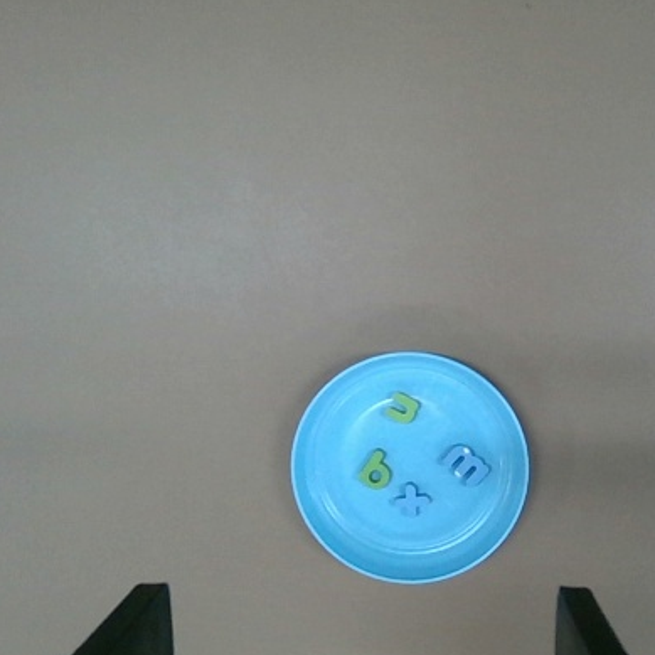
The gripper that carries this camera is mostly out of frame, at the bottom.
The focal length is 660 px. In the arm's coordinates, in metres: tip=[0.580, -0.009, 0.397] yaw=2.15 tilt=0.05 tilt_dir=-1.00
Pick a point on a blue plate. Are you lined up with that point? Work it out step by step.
Blue plate: at (450, 531)
Spot straight below the gripper: (414, 409)
Gap right in the picture: about 0.029 m
Gap up in the picture: about -0.109 m
Picture right, in the arm's axes = (cos(yaw), sin(yaw)) = (cos(2.15), sin(2.15)) = (-0.547, 0.837)
Picture up, in the arm's axes = (-sin(yaw), cos(yaw)) = (-0.837, -0.547)
Move = gap right * picture right + gap up * picture up = 0.029 * (-0.547, 0.837) + (-0.109) * (-0.837, -0.547) = (0.075, 0.084) m
Goal = tip + move = (0.580, -0.009) + (0.075, 0.084) = (0.655, 0.075) m
Distance to move = sqrt(0.075^2 + 0.084^2) = 0.113 m
Lined up (within 0.02 m)? 0.113 >= 0.02, so no
